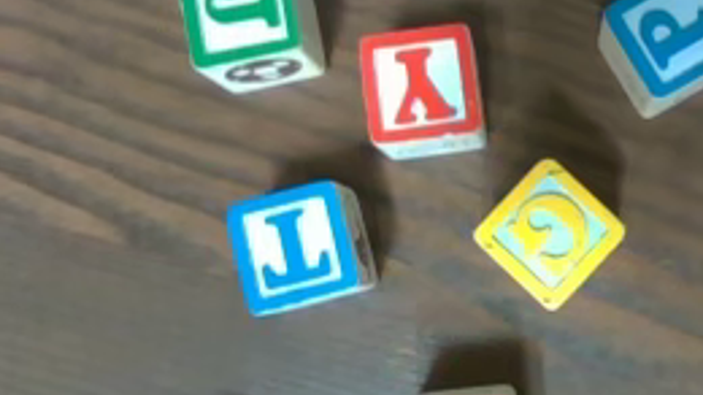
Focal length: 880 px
what depth is the point at <133, 50> at
(in millimeters) Use a full sentence.

The z-distance from the camera to the point at <133, 50> is 289 mm.

I'd like to know which is nearer the camera: the point at <374, 277> or the point at <593, 255>. Use a full sentence.

Of the point at <593, 255> and the point at <374, 277>, the one nearer the lens is the point at <593, 255>.

Give me the range from the camera to the yellow cube seen at <547, 236>. (in millimeters) Use a full sentence.

The yellow cube seen at <547, 236> is at a depth of 228 mm.

In this image, which is closer: the point at <428, 47> or the point at <163, 298>? Use a full sentence.

Of the point at <428, 47> and the point at <163, 298>, the lower depth value goes to the point at <428, 47>.

Can you tell if the point at <561, 117> is more than 170 mm away from the camera?

yep

Compute the depth of the point at <663, 366> in camera coordinates. (in millimeters) Answer in a sentence.

The distance from the camera to the point at <663, 366> comes out to 247 mm.

What distance is there between the yellow cube seen at <547, 236> and the point at <133, 50>? (in millimeters) Use a full sentence.

Measured in 3D, the distance from the yellow cube seen at <547, 236> to the point at <133, 50> is 142 mm.

